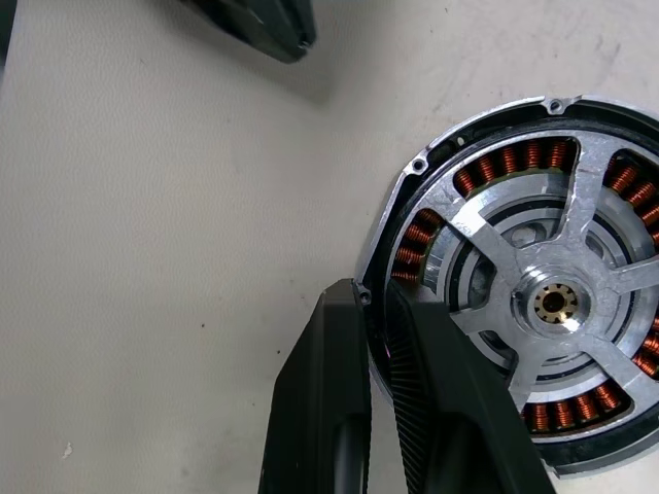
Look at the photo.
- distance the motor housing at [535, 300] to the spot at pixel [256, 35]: 9.2 cm
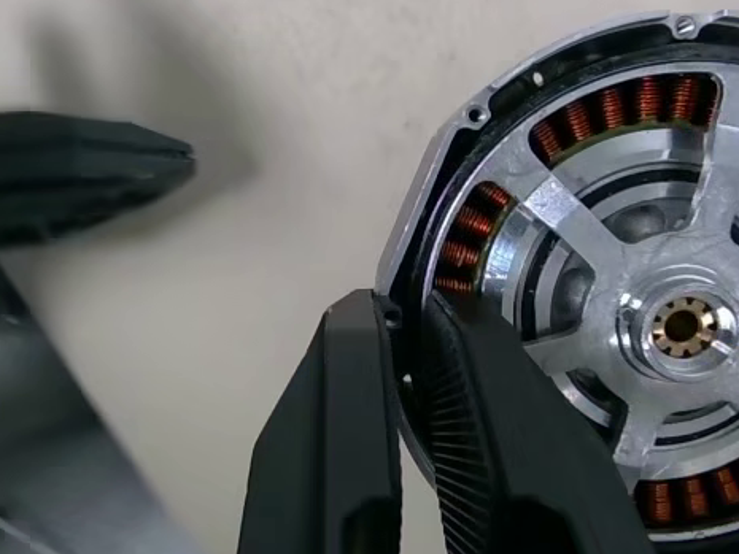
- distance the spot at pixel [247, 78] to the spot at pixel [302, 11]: 2.8 cm
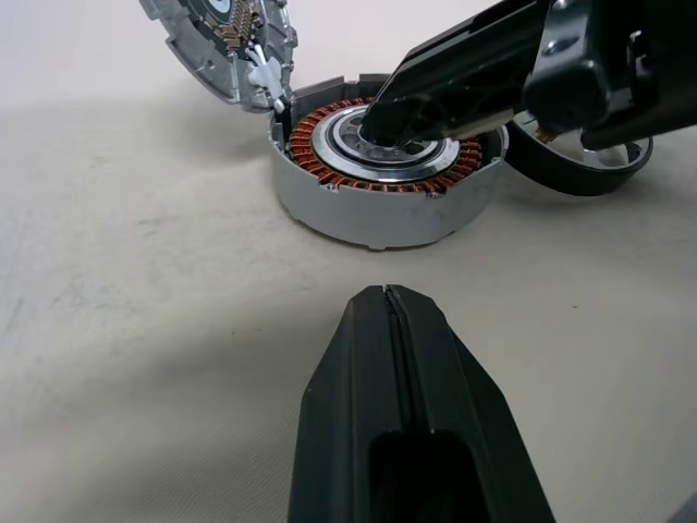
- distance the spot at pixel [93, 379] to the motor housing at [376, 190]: 10.4 cm
